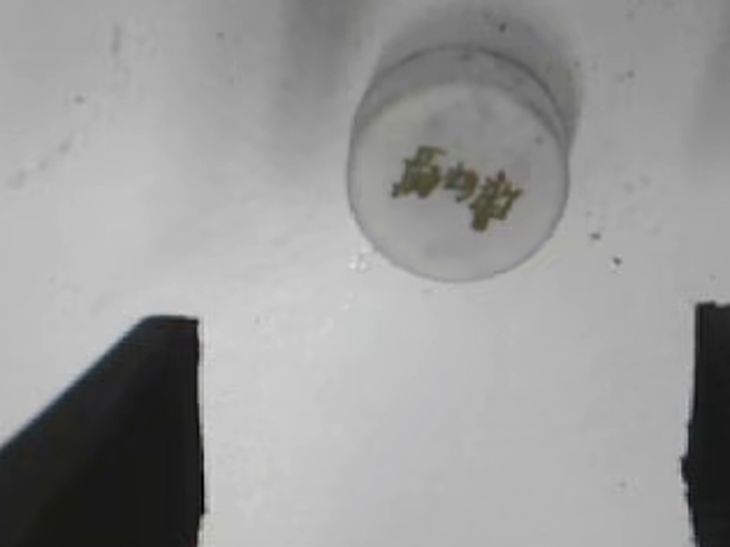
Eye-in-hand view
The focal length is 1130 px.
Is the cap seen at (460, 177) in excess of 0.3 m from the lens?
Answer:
no
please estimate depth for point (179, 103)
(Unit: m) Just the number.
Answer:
0.158
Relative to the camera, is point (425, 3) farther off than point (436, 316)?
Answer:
no
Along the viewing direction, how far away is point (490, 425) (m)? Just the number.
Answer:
0.180
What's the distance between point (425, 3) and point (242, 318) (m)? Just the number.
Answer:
0.057
